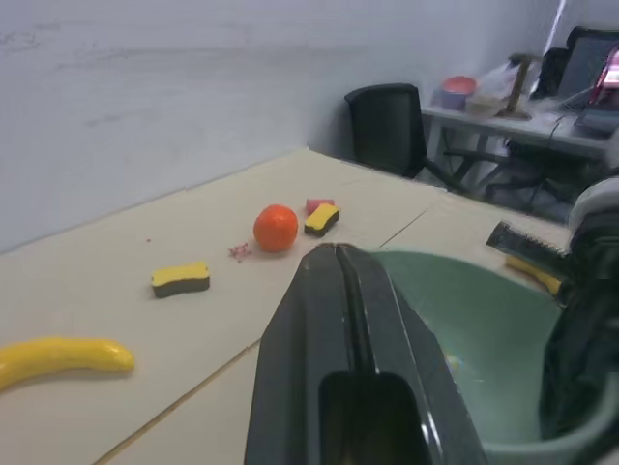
<question>Let me know the depth of the surface at <147, 44>. Give it in m.</question>
<answer>0.579 m</answer>
<question>Is the surface at <161, 414> less than 0.62 m away from where the picture was taken?</question>
<answer>Yes</answer>
<question>distance camera the surface at <29, 41>
Give it in m.</question>
<answer>0.472 m</answer>
<question>Less than 1 m between the lens and the surface at <215, 261>?</question>
<answer>Yes</answer>
<question>Give me the direct distance from the surface at <215, 261> to the surface at <147, 44>. Give it in m.</question>
<answer>0.352 m</answer>
<question>Distance of the surface at <364, 260> from the lens, in m?</question>
<answer>0.078 m</answer>
<question>whats closer to the camera the surface at <292, 249> or the surface at <340, 268></question>
<answer>The surface at <340, 268></answer>
